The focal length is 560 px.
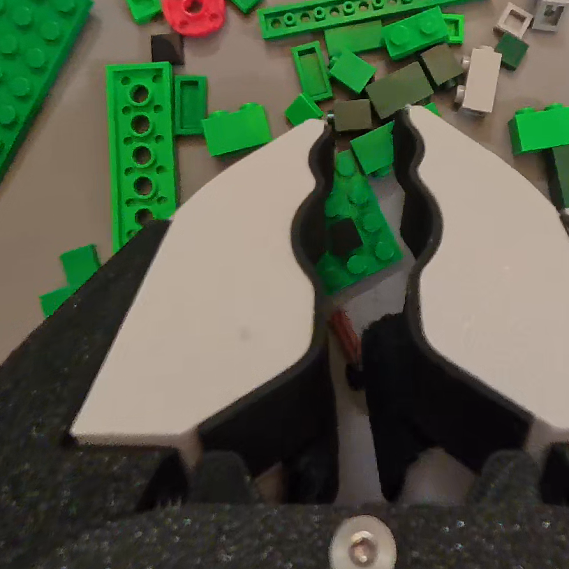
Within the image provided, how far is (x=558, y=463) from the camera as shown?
0.208 feet

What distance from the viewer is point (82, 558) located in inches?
2.33

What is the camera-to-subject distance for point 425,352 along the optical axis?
0.241ft

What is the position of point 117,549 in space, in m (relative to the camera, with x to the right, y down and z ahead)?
(-0.014, 0.022, 0.059)

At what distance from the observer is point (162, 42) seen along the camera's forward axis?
0.146 m

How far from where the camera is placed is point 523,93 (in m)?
0.139

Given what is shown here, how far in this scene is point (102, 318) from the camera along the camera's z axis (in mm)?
84

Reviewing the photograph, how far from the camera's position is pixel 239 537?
5.8 centimetres

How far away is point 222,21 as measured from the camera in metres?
0.143

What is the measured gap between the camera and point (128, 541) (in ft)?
0.195
